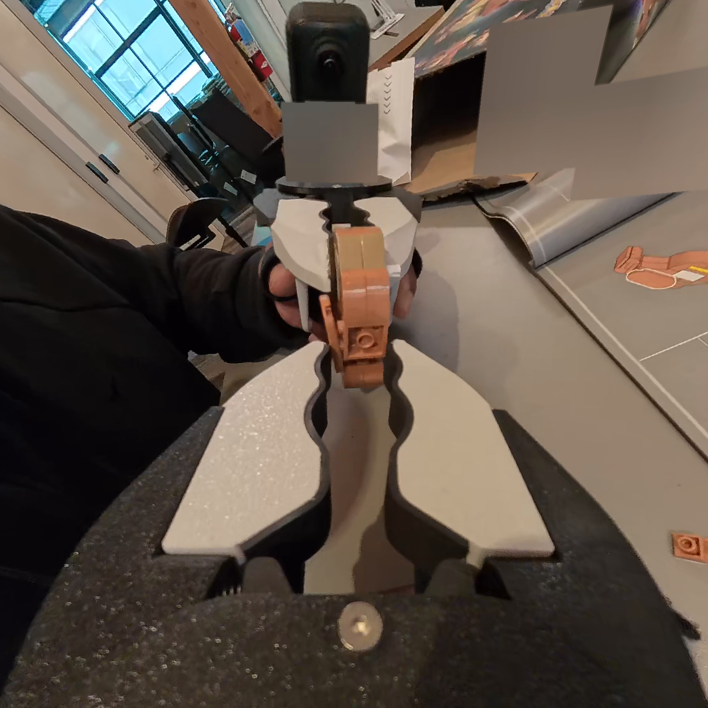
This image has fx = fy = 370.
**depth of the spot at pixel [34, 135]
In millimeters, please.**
2586 mm

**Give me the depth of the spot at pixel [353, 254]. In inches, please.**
5.0 in

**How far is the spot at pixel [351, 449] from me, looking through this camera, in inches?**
9.5 in

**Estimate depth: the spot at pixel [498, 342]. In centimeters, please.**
22.9 cm

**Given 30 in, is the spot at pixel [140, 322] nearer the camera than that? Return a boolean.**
true

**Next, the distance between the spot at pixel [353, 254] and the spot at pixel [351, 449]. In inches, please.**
5.9 in

